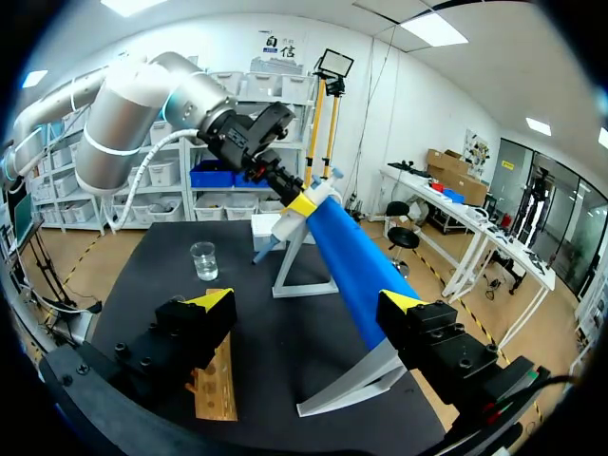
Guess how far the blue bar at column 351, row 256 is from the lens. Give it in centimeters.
21.6 cm
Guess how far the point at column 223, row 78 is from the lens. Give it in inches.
50.2 in
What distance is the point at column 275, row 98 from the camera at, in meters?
1.489 m
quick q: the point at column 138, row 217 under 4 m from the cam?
yes
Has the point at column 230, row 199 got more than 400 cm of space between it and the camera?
no
